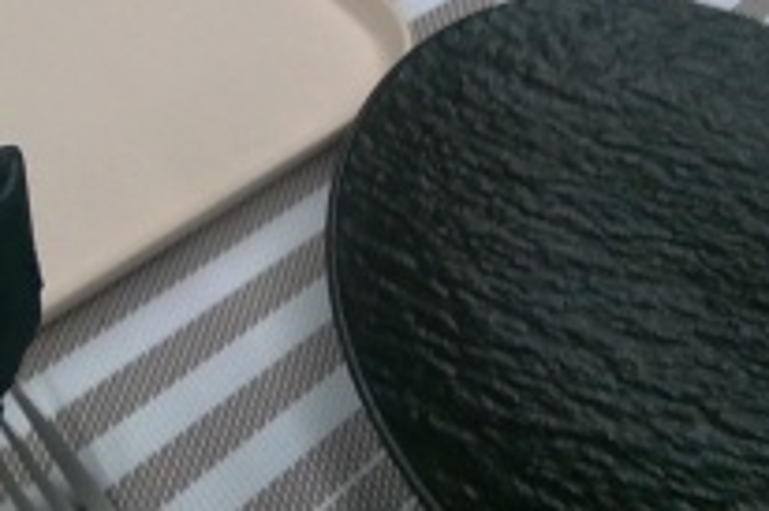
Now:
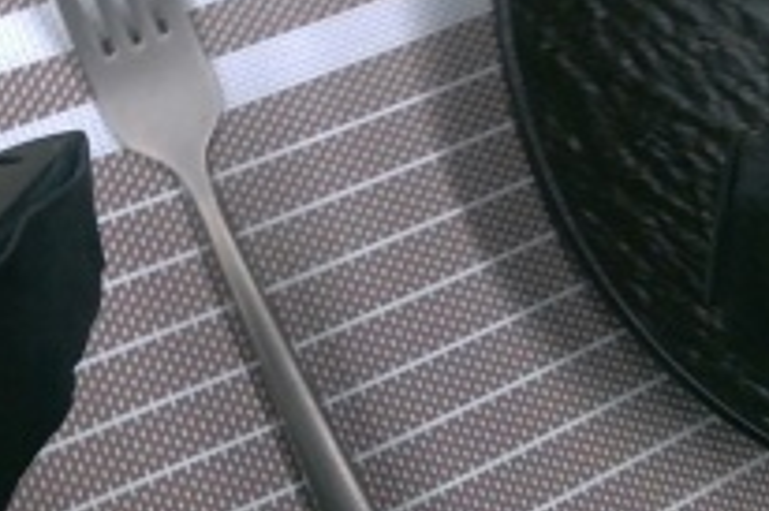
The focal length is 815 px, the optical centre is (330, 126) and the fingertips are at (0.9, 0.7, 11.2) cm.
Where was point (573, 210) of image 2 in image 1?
out of view
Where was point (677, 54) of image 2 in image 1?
[529, 382]
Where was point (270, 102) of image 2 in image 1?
out of view
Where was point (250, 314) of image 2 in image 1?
out of view
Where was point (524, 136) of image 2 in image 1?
[422, 498]
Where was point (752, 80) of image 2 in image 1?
[600, 382]
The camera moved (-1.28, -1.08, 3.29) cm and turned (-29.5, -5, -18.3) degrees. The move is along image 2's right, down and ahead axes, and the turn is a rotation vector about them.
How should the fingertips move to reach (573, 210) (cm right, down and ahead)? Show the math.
In image 1: out of view, so can't triangulate
Depth by eye: about 15.5 cm
Right of the camera = (x - centre x) * depth / focal length = (573 - 330) * 15.5 / 815 = 4.6 cm
Down from the camera = (y - centre y) * depth / focal length = (210 - 126) * 15.5 / 815 = 1.6 cm
From the fingertips = (right, down, depth) - fingertips = (4.6, 1.6, 15.5) - (0.9, 0.7, 11.2) = (3.7, 0.9, 4.3) cm
Would closing now pinch that exact spot? no
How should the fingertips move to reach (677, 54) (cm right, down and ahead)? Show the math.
In image 1: (529, 382)
Lens distortion: small
With the camera's turn undone = (529, 382) rotated by (29.5, 5, 18.3) degrees = (573, 20)
Shift in x = 573 - 677 = -104 px
Pixels from centre = 573 - 330 = 243 px
Depth = (focal length * move right - pixels from centre * move ahead) / shift = (815 * (-1.28) - 243 * 3.29) / (-104) = (-1043.2 - 799.47) / (-104) = -1842.67 / (-104) = 17.7 cm
Right of the camera = (x - centre x) * depth / focal length = (677 - 330) * 17.7 / 815 = 7.5 cm
Down from the camera = (y - centre y) * depth / focal length = (54 - 126) * 17.7 / 815 = -1.6 cm
From the fingertips = (right, down, depth) - fingertips = (7.5, -1.6, 17.7) - (0.9, 0.7, 11.2) = (6.6, -2.3, 6.5) cm
Would closing now pinch that exact spot? no
